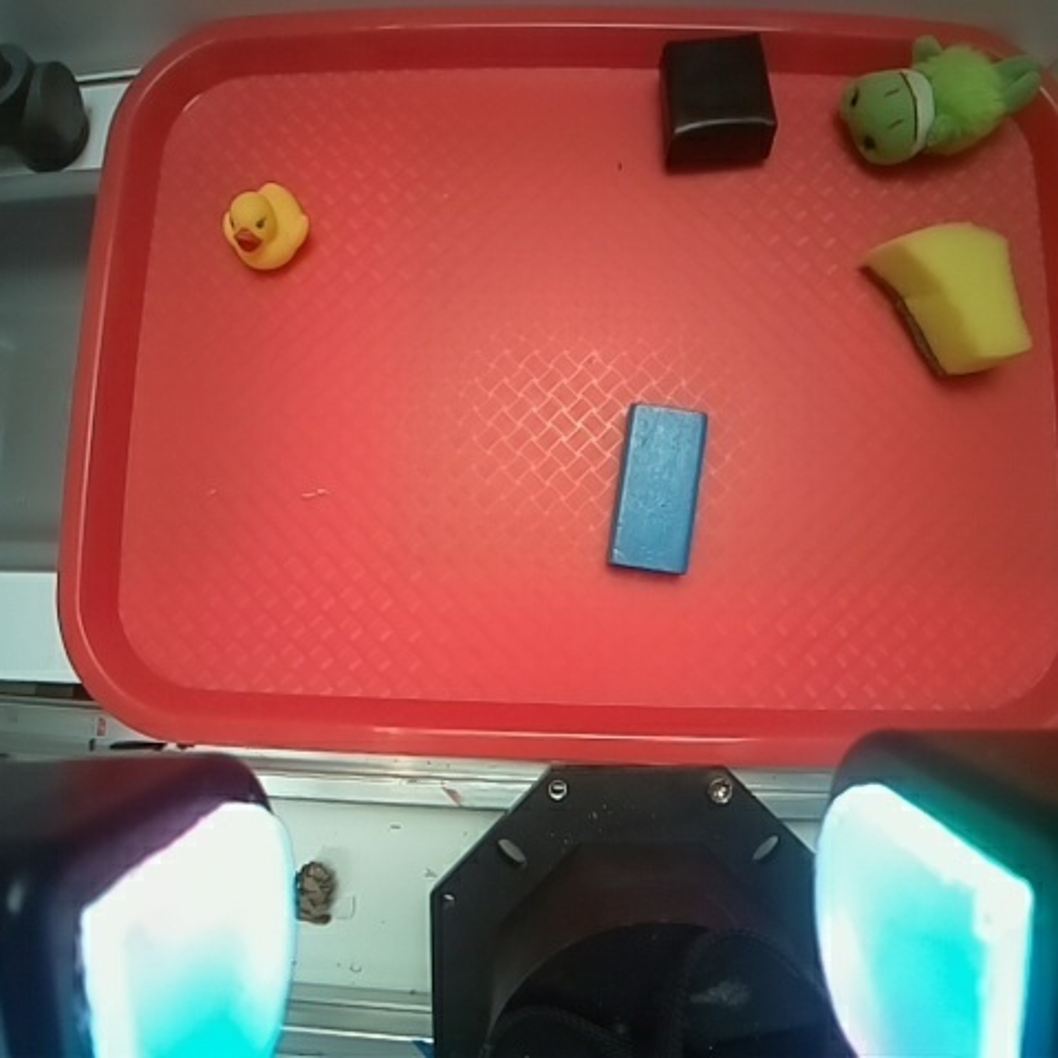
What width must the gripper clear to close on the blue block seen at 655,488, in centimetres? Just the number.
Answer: 2.8
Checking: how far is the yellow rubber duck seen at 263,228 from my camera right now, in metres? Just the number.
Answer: 0.278
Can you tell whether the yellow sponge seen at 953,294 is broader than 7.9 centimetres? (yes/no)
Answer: no
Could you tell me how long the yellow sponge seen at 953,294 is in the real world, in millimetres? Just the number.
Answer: 56
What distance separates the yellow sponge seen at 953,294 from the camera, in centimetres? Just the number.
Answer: 25.5
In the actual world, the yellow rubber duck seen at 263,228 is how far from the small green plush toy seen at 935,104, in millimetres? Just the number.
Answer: 264
